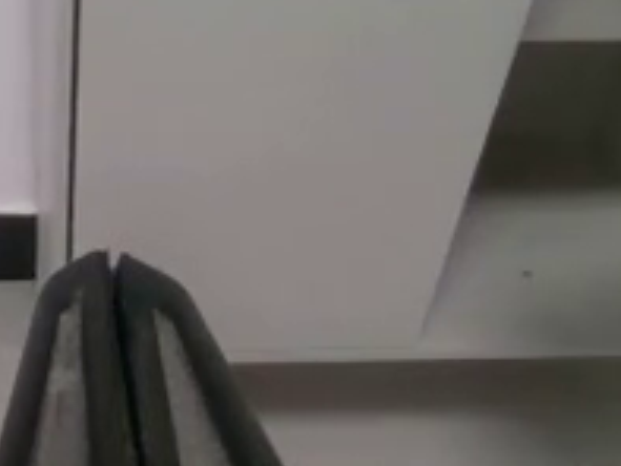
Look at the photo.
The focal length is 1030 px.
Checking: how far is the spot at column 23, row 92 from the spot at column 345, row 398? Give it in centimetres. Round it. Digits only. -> 40
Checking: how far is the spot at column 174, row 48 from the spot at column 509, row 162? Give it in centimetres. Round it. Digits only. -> 51
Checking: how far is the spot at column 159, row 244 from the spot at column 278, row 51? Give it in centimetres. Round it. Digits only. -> 15
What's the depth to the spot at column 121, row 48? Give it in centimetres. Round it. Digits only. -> 62
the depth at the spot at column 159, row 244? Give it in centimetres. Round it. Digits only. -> 71
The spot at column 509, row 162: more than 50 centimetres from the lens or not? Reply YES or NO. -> YES
